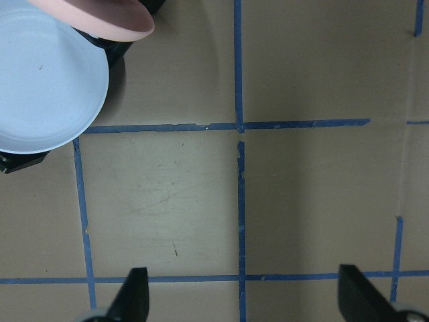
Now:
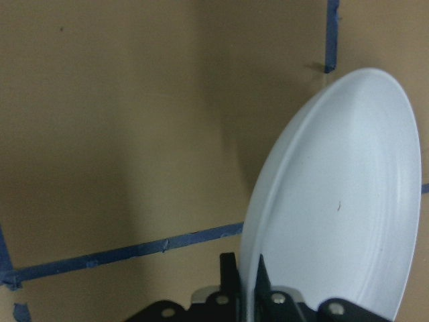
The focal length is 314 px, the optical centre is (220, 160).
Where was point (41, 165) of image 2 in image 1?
[265, 58]
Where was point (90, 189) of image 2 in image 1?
[283, 75]
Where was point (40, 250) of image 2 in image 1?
[253, 104]
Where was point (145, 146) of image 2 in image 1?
[315, 55]
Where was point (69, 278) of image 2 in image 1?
[262, 124]
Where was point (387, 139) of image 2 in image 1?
out of view
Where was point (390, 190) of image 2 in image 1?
out of view
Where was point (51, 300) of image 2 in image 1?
[251, 135]
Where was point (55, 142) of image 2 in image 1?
[273, 48]
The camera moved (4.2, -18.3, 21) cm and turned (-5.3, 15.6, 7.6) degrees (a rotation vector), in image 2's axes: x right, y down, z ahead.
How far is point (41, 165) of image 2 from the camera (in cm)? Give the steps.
Same point in image 1: (265, 58)
Lens distortion: small
Without the rotation = (265, 58) rotated by (5.3, -15.6, -7.6) degrees = (163, 25)
Parallax in y = 25 - 165 = -140 px
Pixels from centre = 25 - 160 = -135 px
Depth = (focal length * move down - pixels from centre * move ahead) / parallax = (314 * (-18.3) - (-135) * 21) / (-140) = (-5746.2 - (-2835)) / (-140) = -2911.2 / (-140) = 20.8 cm
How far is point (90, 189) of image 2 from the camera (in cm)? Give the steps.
Same point in image 1: (283, 75)
Lens distortion: small
Without the rotation = (283, 75) rotated by (5.3, -15.6, -7.6) degrees = (183, 42)
Parallax in y = 42 - 189 = -147 px
Pixels from centre = 42 - 160 = -118 px
Depth = (focal length * move down - pixels from centre * move ahead) / parallax = (314 * (-18.3) - (-118) * 21) / (-147) = (-5746.2 - (-2478)) / (-147) = -3268.2 / (-147) = 22.2 cm
